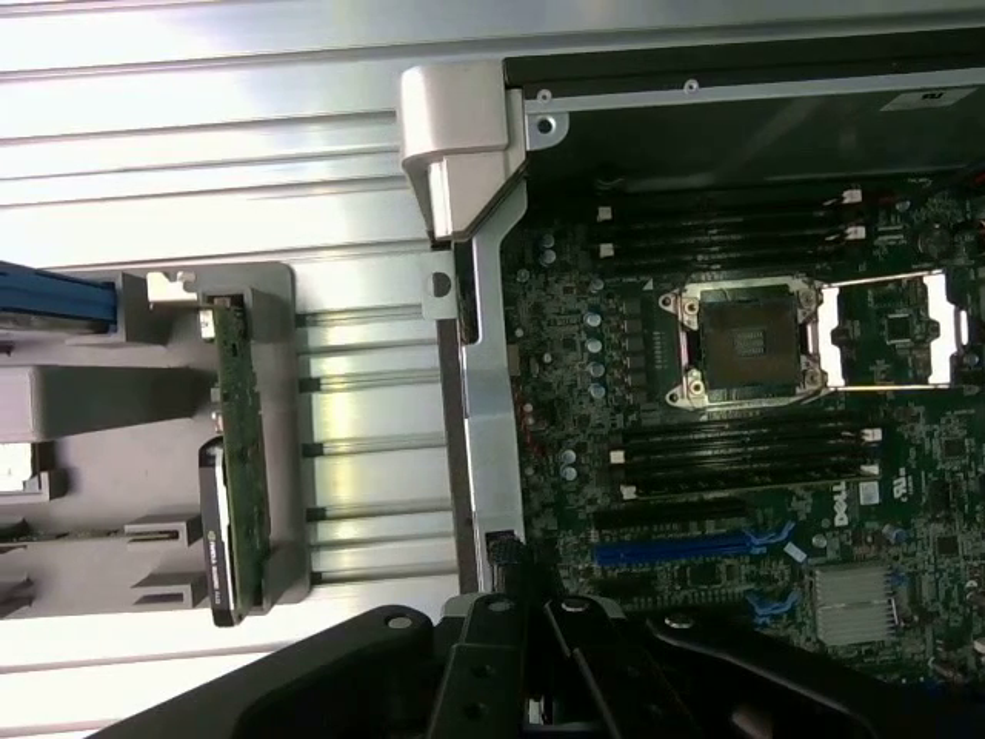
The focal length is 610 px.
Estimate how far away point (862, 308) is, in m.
0.356
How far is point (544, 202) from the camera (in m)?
0.347
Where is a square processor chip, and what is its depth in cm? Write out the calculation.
Position in the image: (750, 337)
Opposite edges: (702, 346), (797, 339)
Size in pixels = sqrt((797 - 702)^2 + (346 - 339)^2) = 95 px
Actual size ≈ 5.7 cm
Depth = focal length * actual size / size in pixels = 610 * 5.7 / 95 = 36.6 cm
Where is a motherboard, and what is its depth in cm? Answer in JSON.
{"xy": [747, 376], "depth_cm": 35.3}
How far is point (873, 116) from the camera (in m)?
0.242
